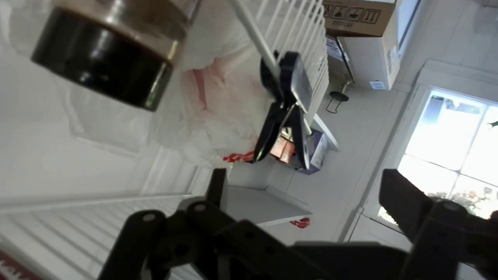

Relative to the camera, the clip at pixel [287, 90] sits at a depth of 5.7 in.
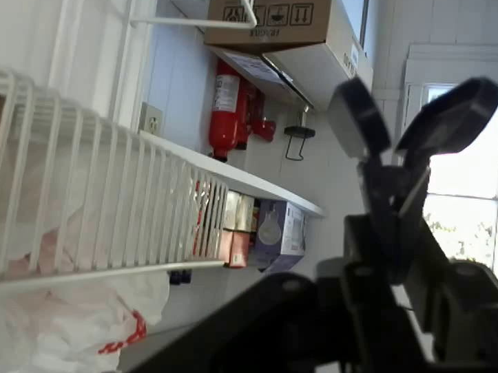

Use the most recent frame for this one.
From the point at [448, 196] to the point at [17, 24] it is 53.4 in.
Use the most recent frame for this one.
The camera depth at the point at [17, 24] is 13.0 in.
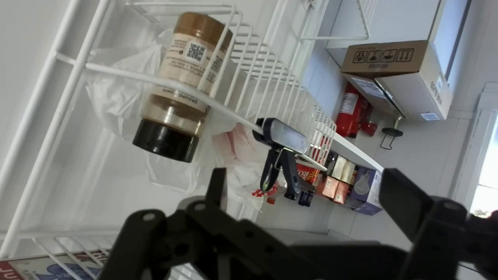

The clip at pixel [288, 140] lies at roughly 9.6 in from the camera.
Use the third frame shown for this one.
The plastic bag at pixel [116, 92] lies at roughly 8.7 in from the camera.
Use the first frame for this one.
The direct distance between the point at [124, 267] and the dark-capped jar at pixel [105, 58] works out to 2.6 in.
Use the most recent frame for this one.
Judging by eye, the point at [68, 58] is 8.4 in from the camera.
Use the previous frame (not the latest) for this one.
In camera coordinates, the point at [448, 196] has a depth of 57.4 in.
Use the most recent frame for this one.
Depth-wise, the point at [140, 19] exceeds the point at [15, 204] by 1.9 in.
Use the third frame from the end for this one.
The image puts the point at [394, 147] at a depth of 51.7 in.
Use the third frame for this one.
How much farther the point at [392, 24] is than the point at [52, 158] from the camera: 28.4 in.
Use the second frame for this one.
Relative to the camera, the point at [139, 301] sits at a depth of 11.5 in.
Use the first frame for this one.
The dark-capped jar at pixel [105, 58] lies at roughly 3.8 in from the camera.
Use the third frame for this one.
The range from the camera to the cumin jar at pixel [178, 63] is 7.5 in.
